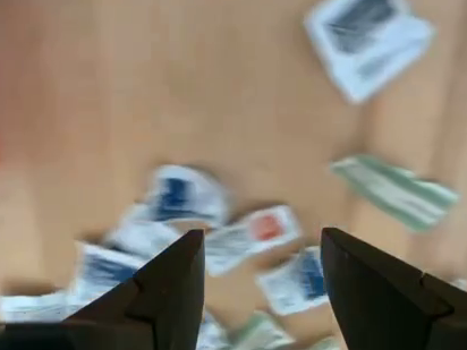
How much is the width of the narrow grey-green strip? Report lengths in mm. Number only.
27

